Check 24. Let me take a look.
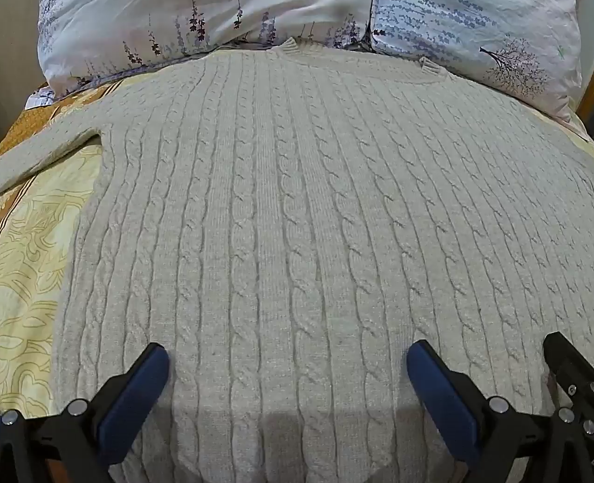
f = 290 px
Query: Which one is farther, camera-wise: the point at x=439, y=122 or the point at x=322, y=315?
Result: the point at x=439, y=122
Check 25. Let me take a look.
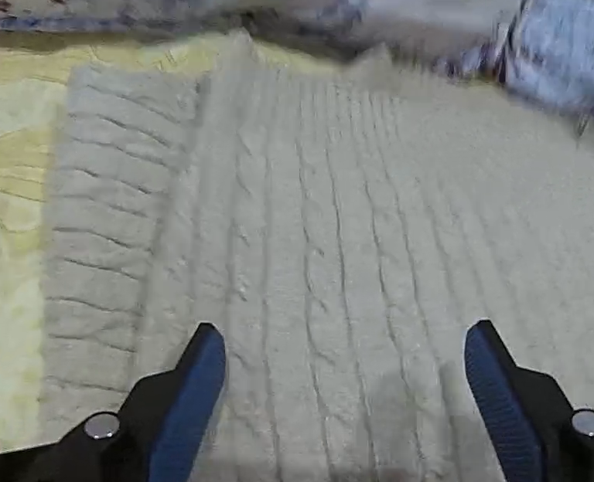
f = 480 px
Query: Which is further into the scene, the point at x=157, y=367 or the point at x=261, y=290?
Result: the point at x=261, y=290
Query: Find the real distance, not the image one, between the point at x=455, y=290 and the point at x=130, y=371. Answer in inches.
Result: 4.5 inches
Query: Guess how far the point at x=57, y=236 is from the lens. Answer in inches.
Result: 5.6 inches
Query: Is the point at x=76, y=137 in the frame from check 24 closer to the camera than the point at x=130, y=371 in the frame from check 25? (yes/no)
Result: no
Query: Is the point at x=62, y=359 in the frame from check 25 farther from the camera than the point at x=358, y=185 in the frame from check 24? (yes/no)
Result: no
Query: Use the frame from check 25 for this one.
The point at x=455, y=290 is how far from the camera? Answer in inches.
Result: 6.5 inches
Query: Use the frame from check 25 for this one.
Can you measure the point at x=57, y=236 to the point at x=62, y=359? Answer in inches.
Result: 1.6 inches
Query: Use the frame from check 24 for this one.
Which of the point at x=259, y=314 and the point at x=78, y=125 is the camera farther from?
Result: the point at x=78, y=125
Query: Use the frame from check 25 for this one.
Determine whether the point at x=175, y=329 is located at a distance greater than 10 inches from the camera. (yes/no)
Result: no
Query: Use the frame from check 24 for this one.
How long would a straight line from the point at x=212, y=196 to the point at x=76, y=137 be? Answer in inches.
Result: 6.5 inches
